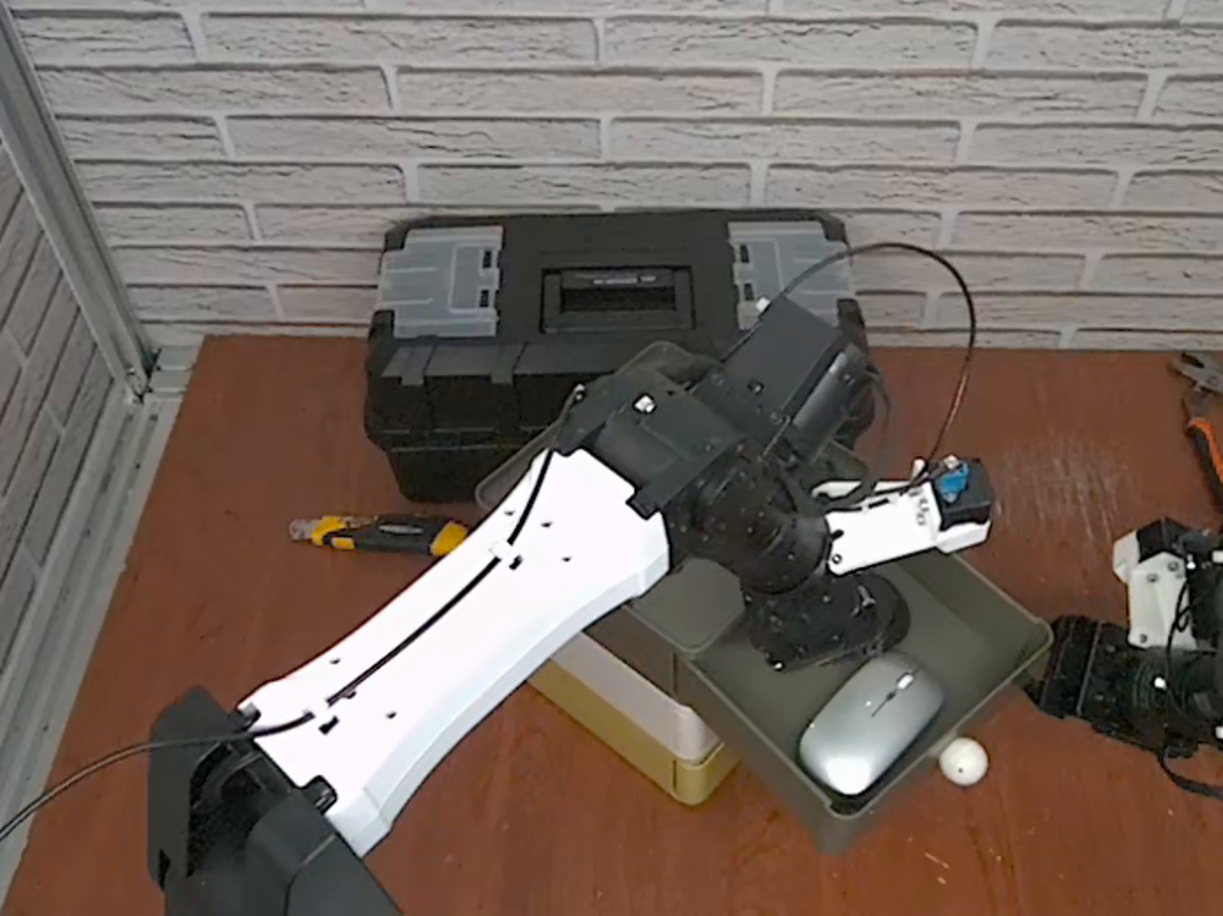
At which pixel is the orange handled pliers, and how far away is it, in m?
(1200, 391), 1.207 m
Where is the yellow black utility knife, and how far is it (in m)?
(339, 532), 1.087 m
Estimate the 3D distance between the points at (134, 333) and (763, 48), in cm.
66.0
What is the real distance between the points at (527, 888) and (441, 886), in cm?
6.2
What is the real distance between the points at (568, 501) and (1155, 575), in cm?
47.1
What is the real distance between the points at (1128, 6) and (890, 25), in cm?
18.2
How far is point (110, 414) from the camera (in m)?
1.243
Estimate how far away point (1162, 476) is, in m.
1.149
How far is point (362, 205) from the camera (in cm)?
113.4
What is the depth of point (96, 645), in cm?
103.4
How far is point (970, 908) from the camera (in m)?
0.905
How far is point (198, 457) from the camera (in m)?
1.166
